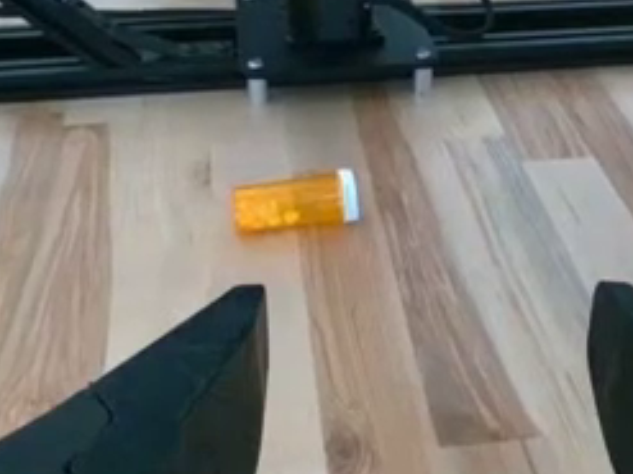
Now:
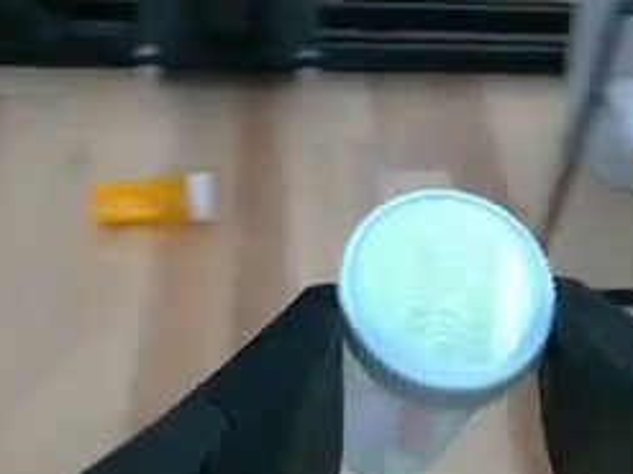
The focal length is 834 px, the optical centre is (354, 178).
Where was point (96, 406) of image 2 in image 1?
[280, 415]
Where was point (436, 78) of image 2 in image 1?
[551, 73]
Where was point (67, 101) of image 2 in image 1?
[175, 123]
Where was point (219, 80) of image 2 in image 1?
[328, 93]
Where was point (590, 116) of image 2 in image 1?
out of view
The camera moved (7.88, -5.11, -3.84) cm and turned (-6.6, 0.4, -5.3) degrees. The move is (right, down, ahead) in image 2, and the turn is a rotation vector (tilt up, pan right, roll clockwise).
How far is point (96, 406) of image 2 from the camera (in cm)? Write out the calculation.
In image 1: (280, 415)
Lens distortion: small
Corrected for the turn = (280, 415) rotated by (6.6, -0.4, 5.3) degrees = (259, 306)
Shift in x = 259 - 96 = 163 px
Pixels from centre = 259 - 354 = -95 px
Depth = (focal length * move right - pixels from centre * move ahead) / shift = (834 * 7.88 - (-95) * (-3.84)) / 163 = (6571.92 - 364.8) / 163 = 6207.12 / 163 = 38.1 cm
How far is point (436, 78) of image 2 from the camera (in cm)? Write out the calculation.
In image 1: (551, 73)
Lens distortion: small
Corrected for the turn = (551, 73) rotated by (6.6, -0.4, 5.3) degrees = (562, -7)
Shift in x = 562 - 436 = 126 px
Pixels from centre = 562 - 354 = 208 px
Depth = (focal length * move right - pixels from centre * move ahead) / shift = (834 * 7.88 - 208 * (-3.84)) / 126 = (6571.92 - (-798.72)) / 126 = 7370.64 / 126 = 58.5 cm
